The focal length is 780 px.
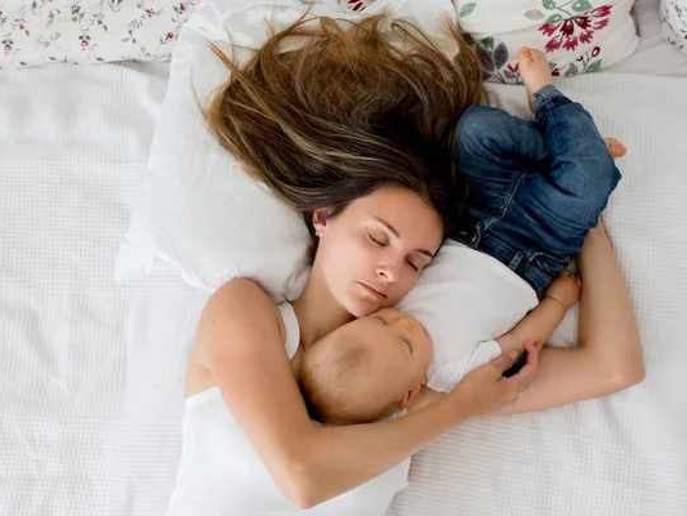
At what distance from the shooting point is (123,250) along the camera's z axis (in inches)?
63.7

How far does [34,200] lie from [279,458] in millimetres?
874

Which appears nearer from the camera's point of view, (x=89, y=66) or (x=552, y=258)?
(x=552, y=258)

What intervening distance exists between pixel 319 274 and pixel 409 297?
19 cm

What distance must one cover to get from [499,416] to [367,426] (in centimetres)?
35

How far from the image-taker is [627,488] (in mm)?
1548

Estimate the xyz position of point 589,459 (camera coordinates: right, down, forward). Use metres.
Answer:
(0.49, 0.40, 1.56)

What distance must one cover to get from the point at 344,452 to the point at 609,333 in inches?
23.2

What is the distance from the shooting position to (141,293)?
5.58 feet

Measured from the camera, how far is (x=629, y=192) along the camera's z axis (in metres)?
1.64

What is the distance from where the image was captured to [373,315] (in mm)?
1470

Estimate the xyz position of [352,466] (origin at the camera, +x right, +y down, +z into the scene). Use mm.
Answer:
(15, 357, 1339)

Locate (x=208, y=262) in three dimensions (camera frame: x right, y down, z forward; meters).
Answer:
(-0.27, 0.01, 1.53)

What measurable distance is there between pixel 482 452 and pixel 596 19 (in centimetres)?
95

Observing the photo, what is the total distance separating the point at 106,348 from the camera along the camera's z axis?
5.54ft

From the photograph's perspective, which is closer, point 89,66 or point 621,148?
point 621,148

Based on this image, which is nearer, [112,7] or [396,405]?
[396,405]

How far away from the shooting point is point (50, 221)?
176cm

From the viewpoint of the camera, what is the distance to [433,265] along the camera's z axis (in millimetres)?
1595

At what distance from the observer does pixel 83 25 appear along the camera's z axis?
6.13 ft

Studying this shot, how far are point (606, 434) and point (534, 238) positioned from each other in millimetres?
418
